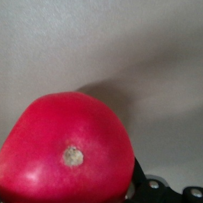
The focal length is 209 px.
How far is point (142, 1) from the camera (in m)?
0.131
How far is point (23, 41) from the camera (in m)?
0.157
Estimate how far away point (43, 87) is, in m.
0.163
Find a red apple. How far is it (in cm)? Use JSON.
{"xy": [65, 155], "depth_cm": 9.3}
